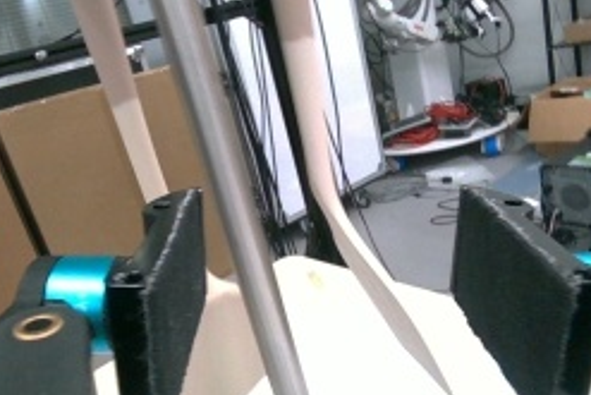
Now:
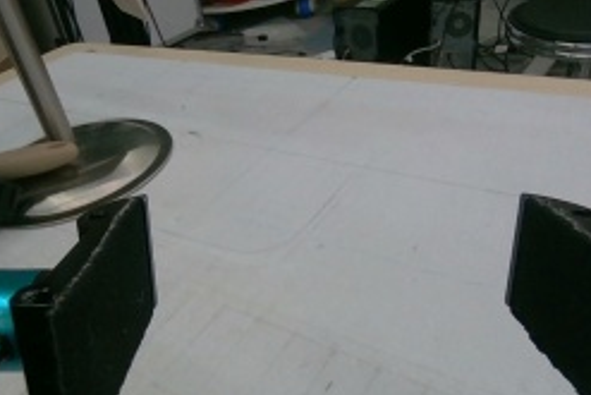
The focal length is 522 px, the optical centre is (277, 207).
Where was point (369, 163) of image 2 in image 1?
out of view
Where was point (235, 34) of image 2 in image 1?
[417, 175]
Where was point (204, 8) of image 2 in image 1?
[386, 150]
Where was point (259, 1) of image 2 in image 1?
[442, 142]
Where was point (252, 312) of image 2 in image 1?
out of view
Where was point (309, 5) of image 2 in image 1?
[496, 145]
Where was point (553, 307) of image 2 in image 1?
on the gripper
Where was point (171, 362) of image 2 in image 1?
out of view
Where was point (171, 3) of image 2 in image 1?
[354, 149]
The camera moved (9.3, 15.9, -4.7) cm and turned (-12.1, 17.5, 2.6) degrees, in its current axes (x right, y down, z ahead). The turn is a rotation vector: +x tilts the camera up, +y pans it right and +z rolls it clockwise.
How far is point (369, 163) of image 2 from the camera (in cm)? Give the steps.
Same point in image 1: out of view, so can't triangulate
Depth by eye: about 32.5 cm
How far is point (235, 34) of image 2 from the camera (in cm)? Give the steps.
Same point in image 1: (417, 175)
Lens distortion: small
Corrected for the turn = (417, 175) rotated by (12.1, -17.5, -2.6) degrees = (252, 61)
Parallax in y = 61 - 34 = 27 px
Pixels from centre = 61 - 207 = -146 px
Depth = (focal length * move down - pixels from centre * move ahead) / parallax = (522 * 15.9 - (-146) * (-4.7)) / 27 = (8299.8 - 686.2) / 27 = 7613.6 / 27 = 282.0 cm
